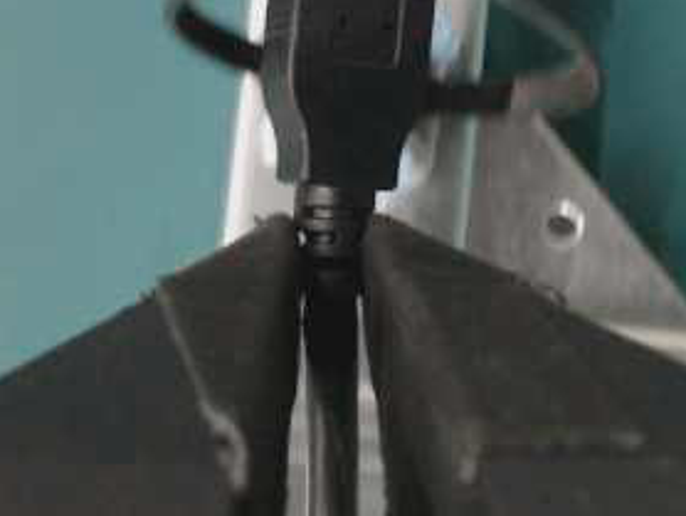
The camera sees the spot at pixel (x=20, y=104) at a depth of 22.1 centimetres.
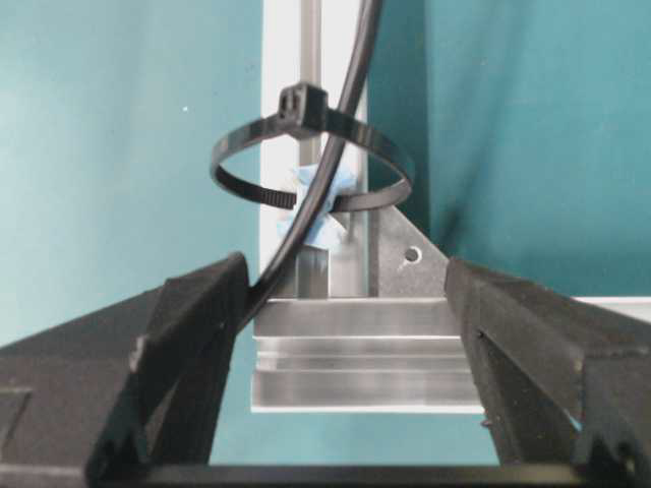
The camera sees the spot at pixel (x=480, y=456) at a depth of 19.1 centimetres.
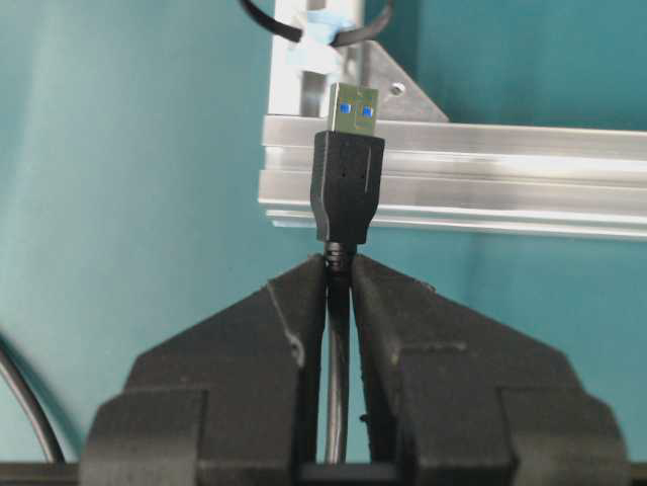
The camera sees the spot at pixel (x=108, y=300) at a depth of 23.3 centimetres.
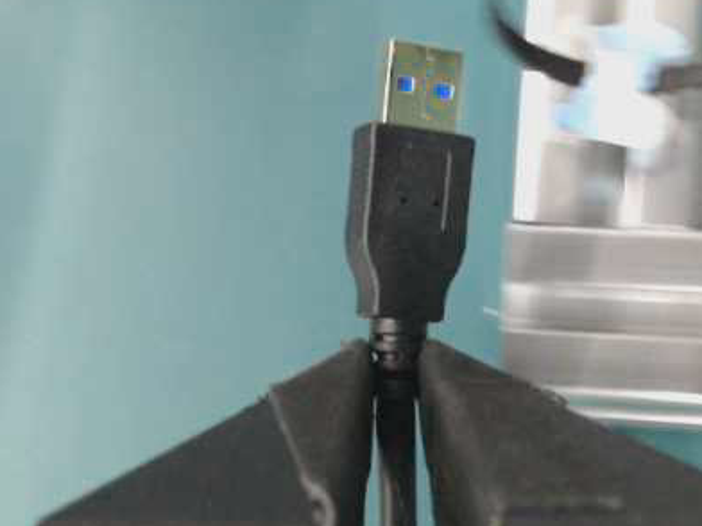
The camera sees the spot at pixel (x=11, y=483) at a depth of 22.2 centimetres.
